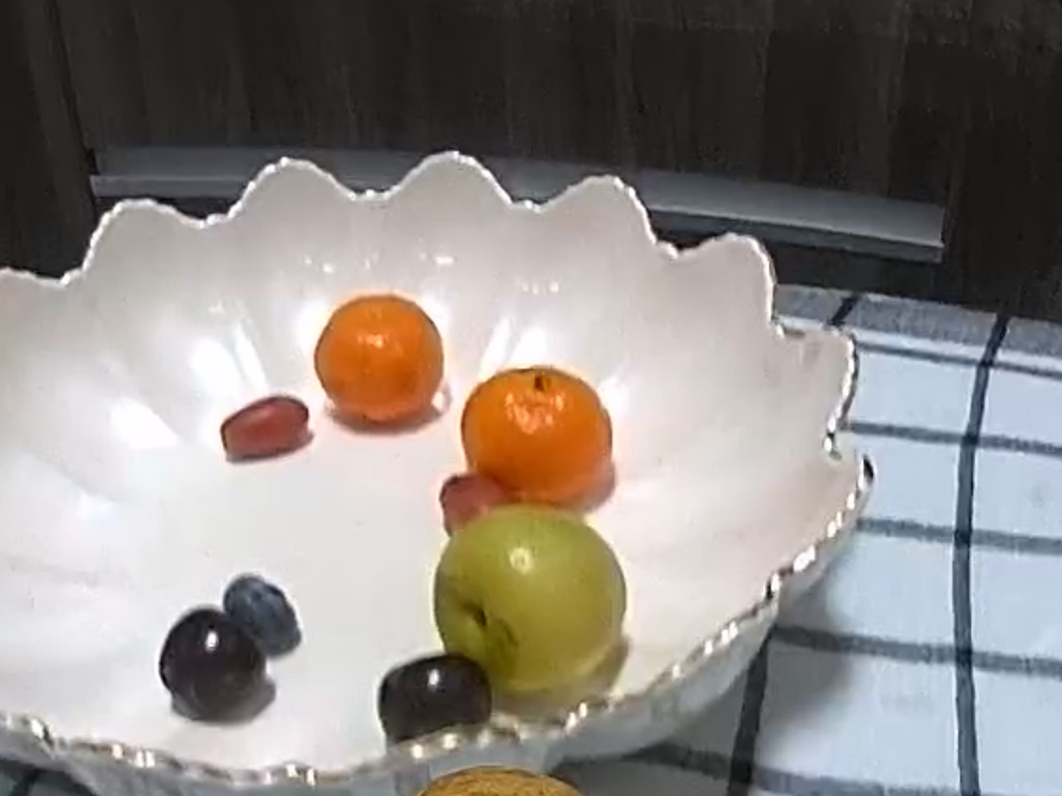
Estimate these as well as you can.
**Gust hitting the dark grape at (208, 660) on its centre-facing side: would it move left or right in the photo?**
left

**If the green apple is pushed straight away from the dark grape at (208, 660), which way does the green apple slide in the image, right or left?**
right

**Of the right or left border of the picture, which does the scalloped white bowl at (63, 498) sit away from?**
right

